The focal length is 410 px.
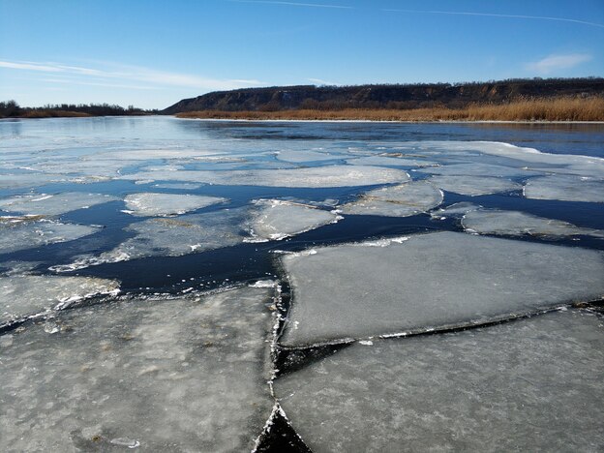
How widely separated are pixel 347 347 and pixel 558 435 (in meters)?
0.80

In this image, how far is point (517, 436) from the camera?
128 cm

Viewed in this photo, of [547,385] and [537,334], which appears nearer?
[547,385]

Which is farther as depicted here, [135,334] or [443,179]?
[443,179]

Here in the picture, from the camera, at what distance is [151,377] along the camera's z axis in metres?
1.59

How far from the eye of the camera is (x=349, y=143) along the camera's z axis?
1184 cm

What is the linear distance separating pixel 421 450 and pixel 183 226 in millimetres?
2853

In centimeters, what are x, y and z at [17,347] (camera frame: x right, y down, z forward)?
(-126, 54, 181)

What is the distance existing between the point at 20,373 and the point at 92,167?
21.4ft

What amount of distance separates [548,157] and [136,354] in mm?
8386

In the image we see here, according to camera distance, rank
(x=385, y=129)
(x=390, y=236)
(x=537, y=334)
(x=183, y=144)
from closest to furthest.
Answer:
(x=537, y=334), (x=390, y=236), (x=183, y=144), (x=385, y=129)

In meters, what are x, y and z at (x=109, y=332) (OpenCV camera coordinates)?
(-0.90, 0.50, 1.92)

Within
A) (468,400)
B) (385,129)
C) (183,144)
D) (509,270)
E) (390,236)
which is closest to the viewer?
(468,400)

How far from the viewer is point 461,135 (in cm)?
1406

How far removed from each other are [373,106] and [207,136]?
181 feet

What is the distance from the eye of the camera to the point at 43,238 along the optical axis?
3295 millimetres

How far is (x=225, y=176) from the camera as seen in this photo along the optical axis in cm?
625

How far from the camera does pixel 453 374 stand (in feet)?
5.20

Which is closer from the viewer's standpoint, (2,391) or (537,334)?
(2,391)

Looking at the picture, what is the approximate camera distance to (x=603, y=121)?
17.4 m

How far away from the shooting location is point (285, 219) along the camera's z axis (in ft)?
12.6

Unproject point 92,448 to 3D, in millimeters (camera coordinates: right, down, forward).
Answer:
(-642, 680, 1247)

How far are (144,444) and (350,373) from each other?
769 mm
